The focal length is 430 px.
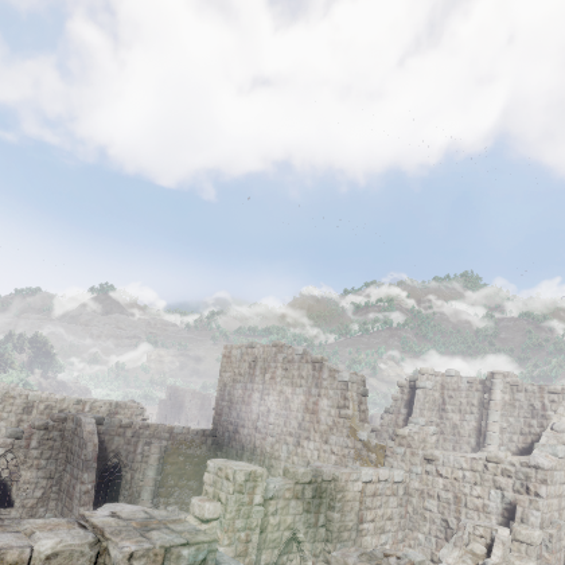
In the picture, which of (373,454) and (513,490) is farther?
(373,454)

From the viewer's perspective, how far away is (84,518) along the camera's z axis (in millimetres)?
4864

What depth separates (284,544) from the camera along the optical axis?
12384 mm

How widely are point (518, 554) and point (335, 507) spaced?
6.26 meters

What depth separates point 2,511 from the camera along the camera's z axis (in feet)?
62.0

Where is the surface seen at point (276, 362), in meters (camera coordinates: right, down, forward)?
(-0.40, 5.19, 25.70)

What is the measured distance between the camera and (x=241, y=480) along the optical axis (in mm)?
11180

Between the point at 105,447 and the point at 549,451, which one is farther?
the point at 105,447

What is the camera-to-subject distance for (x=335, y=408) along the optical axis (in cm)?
2197

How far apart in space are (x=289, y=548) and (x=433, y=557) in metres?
7.15

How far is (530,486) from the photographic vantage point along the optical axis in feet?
48.3

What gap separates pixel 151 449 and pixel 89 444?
5.04 metres

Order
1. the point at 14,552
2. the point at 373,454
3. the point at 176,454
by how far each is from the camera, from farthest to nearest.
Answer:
the point at 176,454 → the point at 373,454 → the point at 14,552

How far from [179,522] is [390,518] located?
548 inches

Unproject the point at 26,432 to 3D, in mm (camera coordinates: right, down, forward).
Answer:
(-12885, 7734, 20298)

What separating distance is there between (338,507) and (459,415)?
15843 millimetres

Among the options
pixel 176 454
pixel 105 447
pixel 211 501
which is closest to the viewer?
pixel 211 501

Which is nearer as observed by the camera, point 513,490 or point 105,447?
point 513,490

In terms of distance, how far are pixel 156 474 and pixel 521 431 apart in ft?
69.3

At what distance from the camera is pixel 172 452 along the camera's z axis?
25177 millimetres

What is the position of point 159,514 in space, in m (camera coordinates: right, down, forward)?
(-1.70, 3.25, 5.48)

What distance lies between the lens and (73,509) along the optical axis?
723 inches

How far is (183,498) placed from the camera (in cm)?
2519
